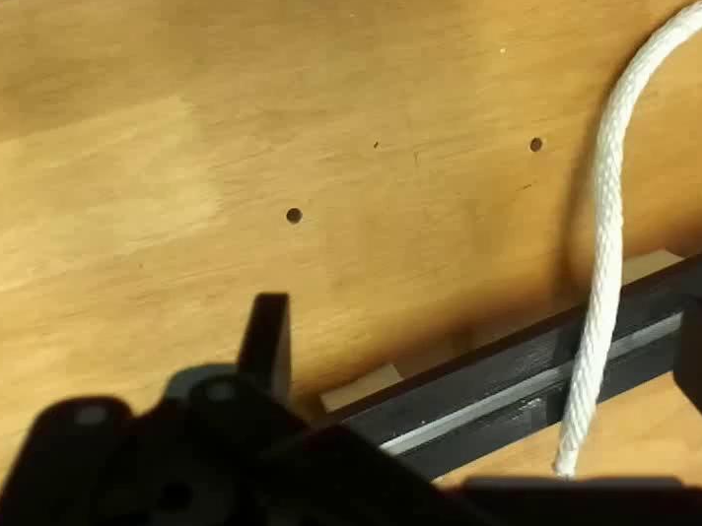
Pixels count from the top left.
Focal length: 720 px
How far off is the spot at pixel [308, 179] from whoever took this picture? 16.7 inches
the depth at the spot at pixel [631, 359]? 18.3 inches
Answer this for the image: the spot at pixel [8, 280] closer to the camera than the spot at pixel [396, 254]? yes
